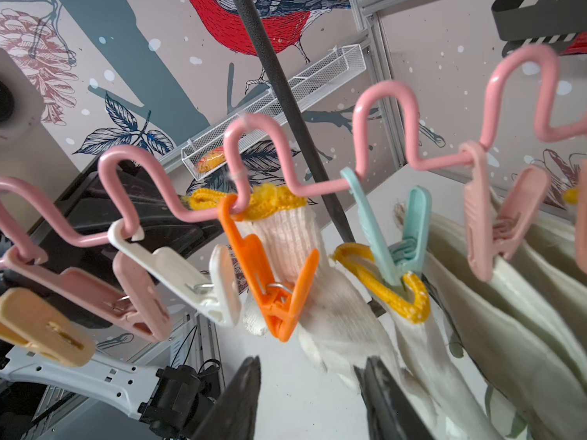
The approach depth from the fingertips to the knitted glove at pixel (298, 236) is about 1.5 inches.
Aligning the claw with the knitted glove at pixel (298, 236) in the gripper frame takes 0.2 inches to the left and 1.1 inches up.
